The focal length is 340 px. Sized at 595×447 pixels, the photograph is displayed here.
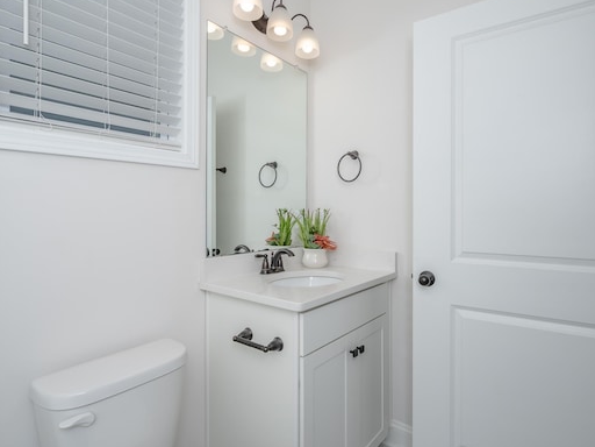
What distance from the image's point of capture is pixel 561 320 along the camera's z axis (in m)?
1.15

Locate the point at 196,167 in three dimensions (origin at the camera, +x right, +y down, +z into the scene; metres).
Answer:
(-0.43, -0.24, 1.49)

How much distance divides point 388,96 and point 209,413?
1.73 metres

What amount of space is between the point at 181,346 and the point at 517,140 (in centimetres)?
141

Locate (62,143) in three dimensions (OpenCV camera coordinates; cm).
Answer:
(-75, -25, 111)

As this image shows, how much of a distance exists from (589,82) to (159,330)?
1.76m

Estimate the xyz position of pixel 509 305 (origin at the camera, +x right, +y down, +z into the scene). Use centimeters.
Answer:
(77, 30, 123)

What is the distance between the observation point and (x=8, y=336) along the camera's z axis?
1.04 meters

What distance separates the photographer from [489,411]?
128 cm

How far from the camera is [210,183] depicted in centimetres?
155

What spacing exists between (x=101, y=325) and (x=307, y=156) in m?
1.37

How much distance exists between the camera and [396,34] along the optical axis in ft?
5.68

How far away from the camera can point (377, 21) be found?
180 centimetres

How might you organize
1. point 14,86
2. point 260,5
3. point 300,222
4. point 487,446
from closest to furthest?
point 14,86 < point 487,446 < point 260,5 < point 300,222

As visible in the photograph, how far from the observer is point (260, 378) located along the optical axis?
1311 mm

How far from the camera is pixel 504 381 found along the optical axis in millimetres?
1251

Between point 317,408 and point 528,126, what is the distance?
4.17ft

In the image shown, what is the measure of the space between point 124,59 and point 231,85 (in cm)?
49

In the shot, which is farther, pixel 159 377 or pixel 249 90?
pixel 249 90

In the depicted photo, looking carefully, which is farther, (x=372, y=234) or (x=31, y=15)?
(x=372, y=234)

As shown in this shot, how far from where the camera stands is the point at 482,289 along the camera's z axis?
4.19ft

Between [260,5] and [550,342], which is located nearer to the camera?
[550,342]

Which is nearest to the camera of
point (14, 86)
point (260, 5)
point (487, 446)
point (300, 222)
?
point (14, 86)
